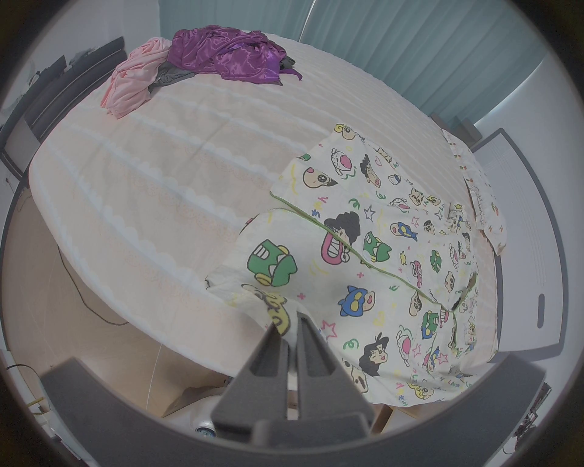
Work out how far the point at [309, 230] is from the camera's viewpoint. Give it in centimeters. Return JSON.

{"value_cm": 17.2}

Work out how far the point at [386, 177] is from the camera's viewpoint. Give it in centimeters. Return JSON.

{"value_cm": 26.8}

Work out how far the point at [199, 138] is from the camera's viewpoint. Give it in centimeters. Return JSON.

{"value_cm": 19.3}

Work out how far the point at [274, 261] is from the camera's viewpoint. Give it in centimeters. Return JSON.

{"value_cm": 14.8}

Work out how far the point at [258, 203] is from the camera's viewpoint. Give it in centimeters. Return JSON.

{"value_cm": 18.3}

Work out how far the point at [369, 102] is from the camera's viewpoint. Give it in centimeters. Return JSON.

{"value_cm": 40.7}

Camera distance of the point at [432, 217]? Give it in centimeters. Return JSON.

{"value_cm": 26.8}

